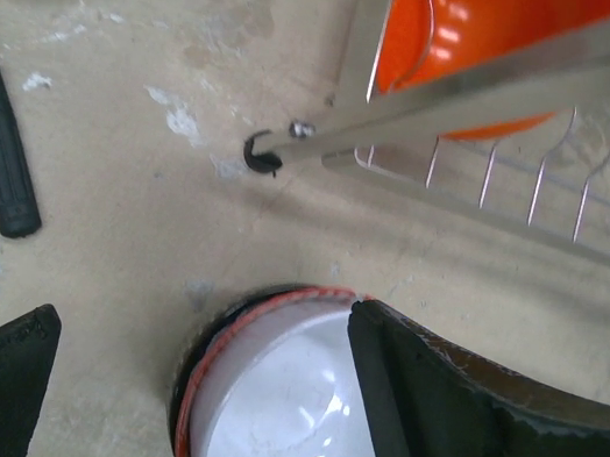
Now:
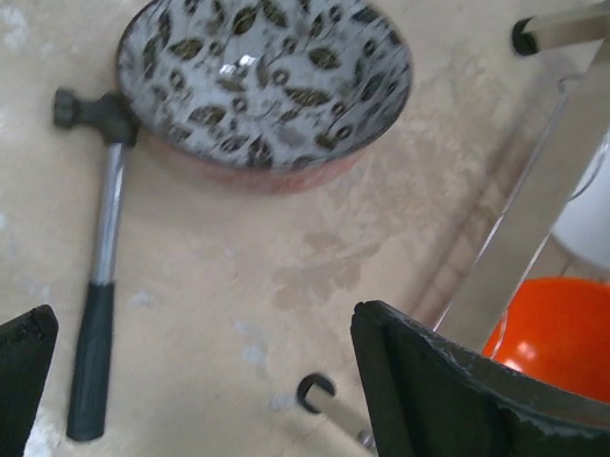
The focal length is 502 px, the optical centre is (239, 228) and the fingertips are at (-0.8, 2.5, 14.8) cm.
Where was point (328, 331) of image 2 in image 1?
[257, 85]
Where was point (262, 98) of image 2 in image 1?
out of view
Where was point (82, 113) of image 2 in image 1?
out of view
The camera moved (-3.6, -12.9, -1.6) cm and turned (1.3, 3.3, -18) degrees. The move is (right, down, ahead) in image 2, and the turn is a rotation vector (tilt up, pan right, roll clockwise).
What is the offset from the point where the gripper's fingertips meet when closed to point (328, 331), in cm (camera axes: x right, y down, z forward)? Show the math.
Same point in image 1: (257, 85)
Lens distortion: small
Without the rotation = (257, 85) rotated by (-1.3, -3.3, 18) degrees = (270, 105)
Shift in y = 105 - 331 = -226 px
Pixels from centre = 105 - 228 = -123 px
Depth = (focal length * move down - pixels from centre * move ahead) / shift = (502 * (-12.9) - (-123) * (-1.6)) / (-226) = (-6475.8 - 196.8) / (-226) = -6672.6 / (-226) = 29.5 cm
Right of the camera = (x - centre x) * depth / focal length = (328 - 239) * 29.5 / 502 = 5.2 cm
Down from the camera = (y - centre y) * depth / focal length = (331 - 228) * 29.5 / 502 = 6.1 cm
From the fingertips = (right, down, depth) - fingertips = (5.2, 6.1, 29.5) - (-0.8, 2.5, 14.8) = (6.0, 3.6, 14.7) cm
Between the fingers? no
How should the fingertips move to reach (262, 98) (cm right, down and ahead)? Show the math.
Same point in image 1: out of view, so can't triangulate
Depth: about 25.0 cm
Right of the camera = (x - centre x) * depth / focal length = (262 - 239) * 25.0 / 502 = 1.1 cm
Down from the camera = (y - centre y) * depth / focal length = (98 - 228) * 25.0 / 502 = -6.5 cm
From the fingertips = (right, down, depth) - fingertips = (1.1, -6.5, 25.0) - (-0.8, 2.5, 14.8) = (1.9, -9.0, 10.2) cm
Between the fingers? no
